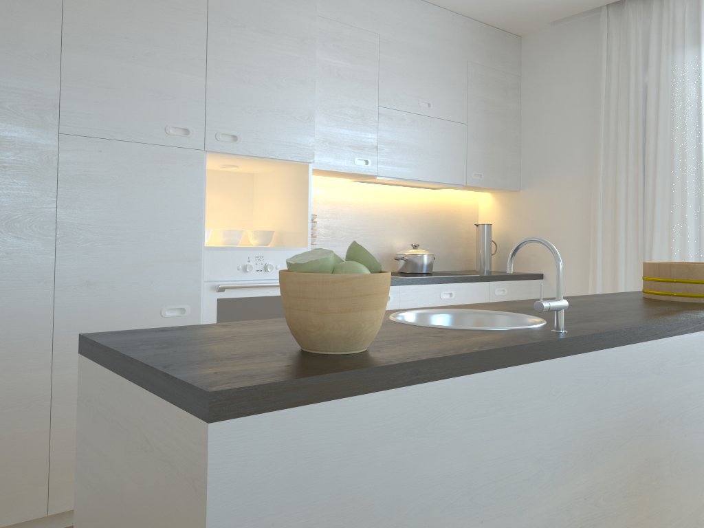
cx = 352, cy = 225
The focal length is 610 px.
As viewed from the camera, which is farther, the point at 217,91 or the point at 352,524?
the point at 217,91

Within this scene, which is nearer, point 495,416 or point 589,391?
point 495,416

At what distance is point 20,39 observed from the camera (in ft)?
7.41

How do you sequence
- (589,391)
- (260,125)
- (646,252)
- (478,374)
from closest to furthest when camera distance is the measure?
1. (478,374)
2. (589,391)
3. (260,125)
4. (646,252)

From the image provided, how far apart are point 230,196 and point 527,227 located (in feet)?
7.27

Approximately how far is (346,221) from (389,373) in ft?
9.86

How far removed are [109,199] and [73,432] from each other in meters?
0.91

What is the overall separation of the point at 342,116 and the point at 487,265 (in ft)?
5.65

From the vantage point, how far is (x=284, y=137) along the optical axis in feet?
9.78

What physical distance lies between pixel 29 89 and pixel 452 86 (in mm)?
2613

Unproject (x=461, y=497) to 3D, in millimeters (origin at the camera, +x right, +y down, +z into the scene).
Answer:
(193, 479, 1073)

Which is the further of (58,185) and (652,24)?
(652,24)

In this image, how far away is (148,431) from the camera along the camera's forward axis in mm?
931

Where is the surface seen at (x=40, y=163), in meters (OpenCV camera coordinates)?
(-1.18, -0.23, 2.30)

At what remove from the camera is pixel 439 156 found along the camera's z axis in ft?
13.0

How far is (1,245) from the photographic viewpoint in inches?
87.1

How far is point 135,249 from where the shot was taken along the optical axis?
2.52 metres

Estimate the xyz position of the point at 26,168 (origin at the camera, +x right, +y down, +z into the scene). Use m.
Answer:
(-1.21, -0.21, 2.27)

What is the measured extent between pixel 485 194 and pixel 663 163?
55.0 inches

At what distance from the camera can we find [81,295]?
238 cm

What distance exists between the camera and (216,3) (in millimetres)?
2761

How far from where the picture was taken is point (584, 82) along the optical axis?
4.12 m

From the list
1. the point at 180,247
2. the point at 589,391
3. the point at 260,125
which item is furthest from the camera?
the point at 260,125
